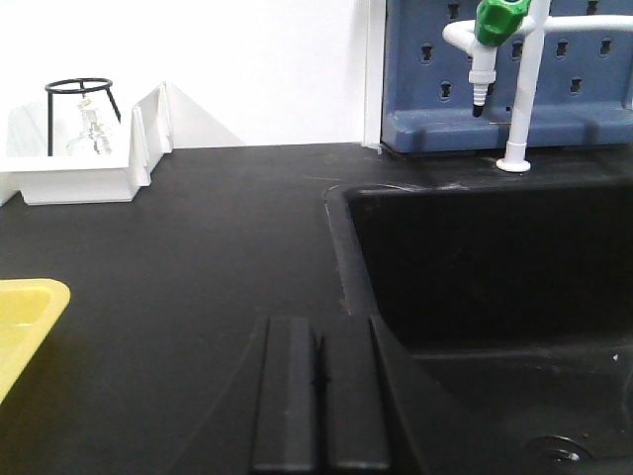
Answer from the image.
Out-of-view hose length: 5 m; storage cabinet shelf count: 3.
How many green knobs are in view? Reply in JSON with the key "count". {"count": 1}
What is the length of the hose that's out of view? The out-of-view hose is 5 m long.
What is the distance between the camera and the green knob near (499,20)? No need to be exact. 42 centimetres or so.
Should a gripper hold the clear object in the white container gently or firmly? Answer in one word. Gently
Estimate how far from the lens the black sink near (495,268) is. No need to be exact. Approximately 70 centimetres.
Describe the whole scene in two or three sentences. A black work surface with a deep black sink on the right stands in front of a white wall and a blue panel with holes in it. A white tap with a green knob rises behind the sink, and a white container holding a clear object sits at the back left. Part of something yellow shows at the left edge, and dark gripper fingers reach in from the bottom.
